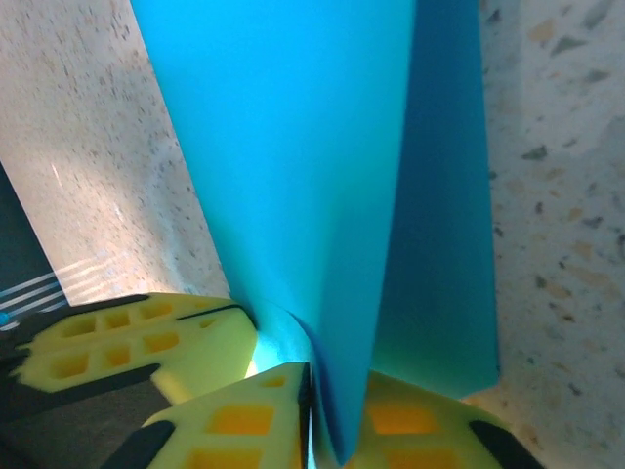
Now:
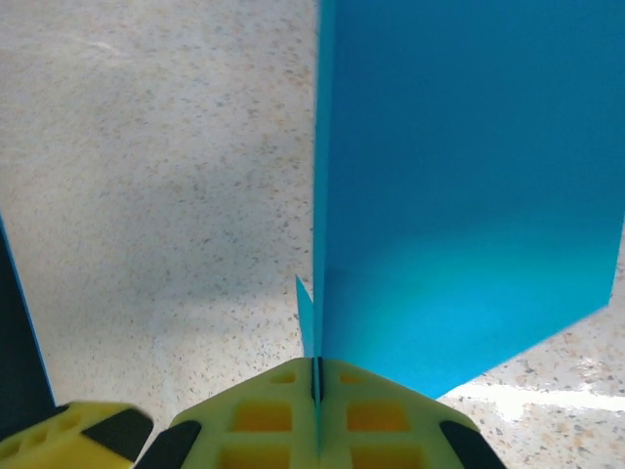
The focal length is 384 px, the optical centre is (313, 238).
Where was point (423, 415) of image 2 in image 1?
on the gripper
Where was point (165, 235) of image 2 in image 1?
[61, 130]
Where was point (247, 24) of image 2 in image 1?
out of view
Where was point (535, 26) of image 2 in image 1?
out of view
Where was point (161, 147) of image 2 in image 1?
out of view
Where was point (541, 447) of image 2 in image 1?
out of view
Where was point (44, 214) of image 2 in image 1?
out of view
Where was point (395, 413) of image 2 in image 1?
on the gripper
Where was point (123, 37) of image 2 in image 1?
out of view
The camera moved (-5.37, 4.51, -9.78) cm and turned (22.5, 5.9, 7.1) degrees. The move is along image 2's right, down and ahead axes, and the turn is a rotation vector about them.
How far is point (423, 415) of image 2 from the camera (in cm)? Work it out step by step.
Same point in image 1: it moves with the camera, so can't triangulate
Depth ~ 6.4 cm
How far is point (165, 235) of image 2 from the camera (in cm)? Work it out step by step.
Same point in image 1: (61, 130)
Lens distortion: small
Without the rotation = (61, 130) rotated by (-22.5, -5.9, -7.1) degrees = (2, 318)
Shift in x = 2 - 165 = -163 px
Pixels from centre = 2 - 313 = -311 px
Depth = (focal length * move right - pixels from centre * move ahead) / shift = (384 * (-5.37) - (-311) * (-9.78)) / (-163) = (-2062.08 - 3041.58) / (-163) = -5103.66 / (-163) = 31.3 cm
